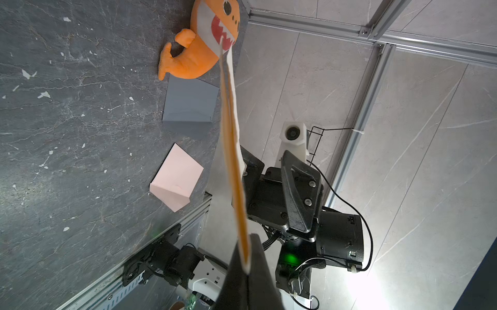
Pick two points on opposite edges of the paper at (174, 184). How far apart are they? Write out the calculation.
Actual span ≈ 14.6 cm
Opposite edges: (164, 202), (191, 157)
Apparent span = √((191 - 164)² + (202 - 157)²) = 52 px
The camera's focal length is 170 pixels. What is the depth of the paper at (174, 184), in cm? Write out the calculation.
Depth = focal length × actual span / apparent span = 170 × 14.6 / 52 = 47.7 cm
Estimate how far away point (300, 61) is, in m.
0.660
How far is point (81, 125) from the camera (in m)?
0.257
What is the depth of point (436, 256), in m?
0.572
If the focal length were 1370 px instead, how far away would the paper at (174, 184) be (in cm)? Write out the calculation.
Depth = focal length × actual span / apparent span = 1370 × 14.6 / 52 = 384.7 cm
